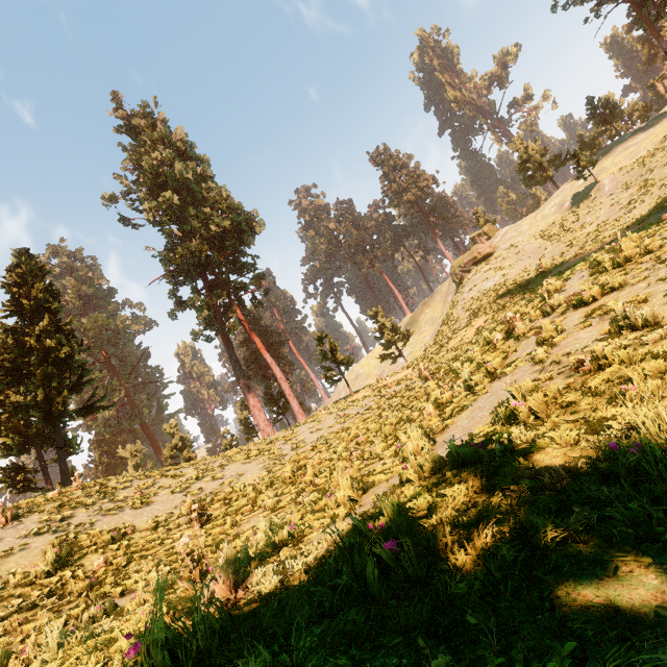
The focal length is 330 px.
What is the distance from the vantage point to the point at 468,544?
2369 millimetres

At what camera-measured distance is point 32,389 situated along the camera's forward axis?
701 inches

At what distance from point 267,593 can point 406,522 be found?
1.23m

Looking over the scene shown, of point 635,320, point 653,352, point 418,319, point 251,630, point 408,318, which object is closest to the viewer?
point 251,630

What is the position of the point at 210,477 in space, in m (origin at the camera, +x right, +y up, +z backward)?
(-5.24, -6.12, -14.14)

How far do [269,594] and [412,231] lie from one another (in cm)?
7588

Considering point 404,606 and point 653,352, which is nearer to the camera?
point 404,606

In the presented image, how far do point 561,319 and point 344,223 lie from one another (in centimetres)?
6709

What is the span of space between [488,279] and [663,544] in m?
31.4

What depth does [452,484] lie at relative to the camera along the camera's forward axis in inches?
132

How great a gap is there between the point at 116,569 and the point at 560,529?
10.4 meters

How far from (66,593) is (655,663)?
1076cm

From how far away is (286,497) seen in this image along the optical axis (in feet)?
33.0

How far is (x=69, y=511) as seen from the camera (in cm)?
1136

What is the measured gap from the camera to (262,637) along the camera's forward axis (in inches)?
83.5

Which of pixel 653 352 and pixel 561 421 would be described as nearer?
pixel 561 421

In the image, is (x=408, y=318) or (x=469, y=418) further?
(x=408, y=318)

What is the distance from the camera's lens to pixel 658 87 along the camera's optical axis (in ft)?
133

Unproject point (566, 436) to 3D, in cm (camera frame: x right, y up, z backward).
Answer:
(241, -106, -345)

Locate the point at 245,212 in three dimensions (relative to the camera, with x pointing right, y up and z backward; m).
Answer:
(-9.65, 13.30, -36.53)

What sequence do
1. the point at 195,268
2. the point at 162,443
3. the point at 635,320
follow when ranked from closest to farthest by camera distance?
the point at 635,320
the point at 195,268
the point at 162,443

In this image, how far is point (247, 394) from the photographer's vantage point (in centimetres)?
3262

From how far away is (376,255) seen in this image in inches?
2793
